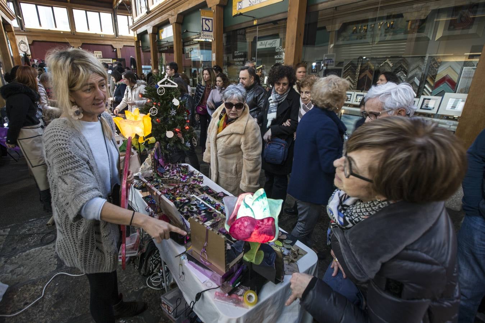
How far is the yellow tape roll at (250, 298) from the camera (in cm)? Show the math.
Endpoints: (250, 289), (250, 307)
Physical size ≈ 8.5 cm
Size in pixels = 307 − 289 = 18 px
Focal length ≈ 230 px
Distance = focal length × physical size / size in pixels = 230 × 8.5 / 18 = 108.6 cm
